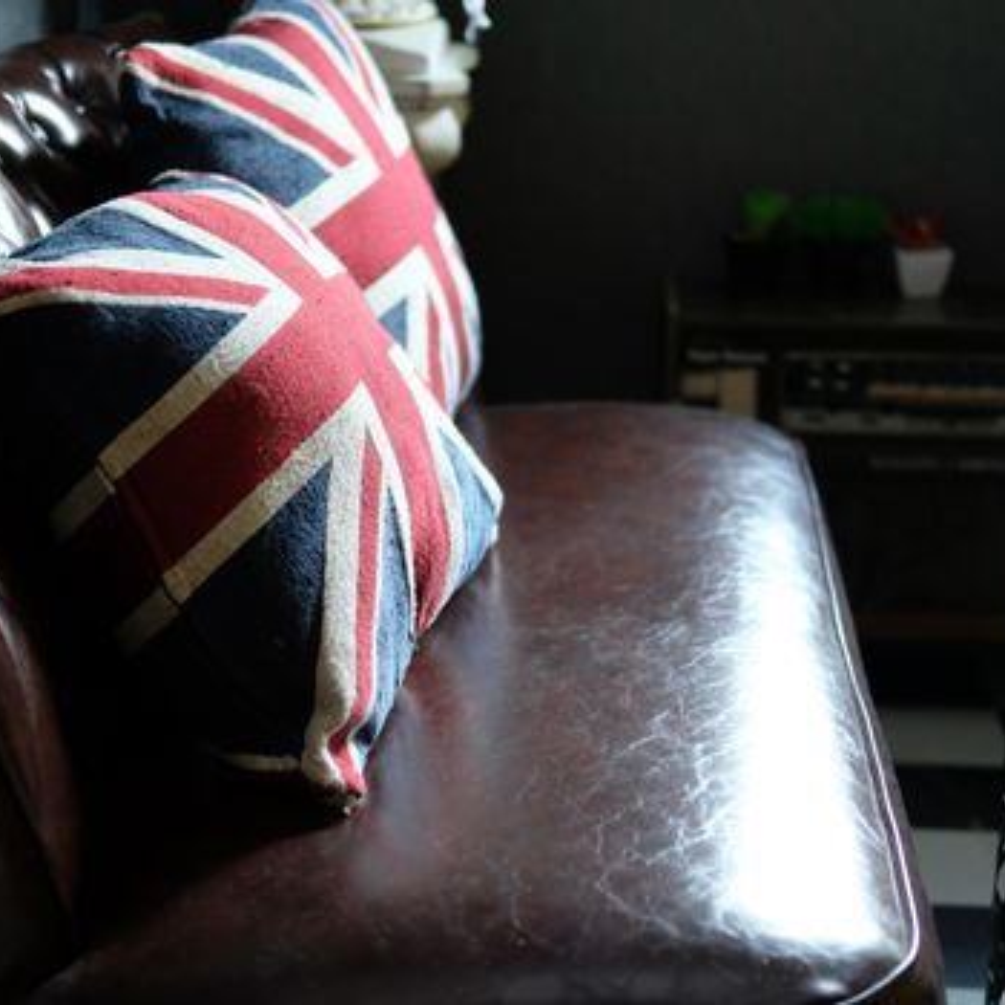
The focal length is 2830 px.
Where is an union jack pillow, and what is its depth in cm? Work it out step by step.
Position in the image: (225, 457)
Edge pixels: (58, 228), (391, 699)
Span in pixels = sqrt((391 - 58)^2 + (699 - 228)^2) = 577 px
Physical span ≈ 41.0 cm
Distance from the camera = focal length * physical span / span in pixels = 2830 * 41.0 / 577 = 201.1 cm
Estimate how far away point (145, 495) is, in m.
1.982
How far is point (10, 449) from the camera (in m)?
1.970
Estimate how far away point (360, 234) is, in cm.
259.7
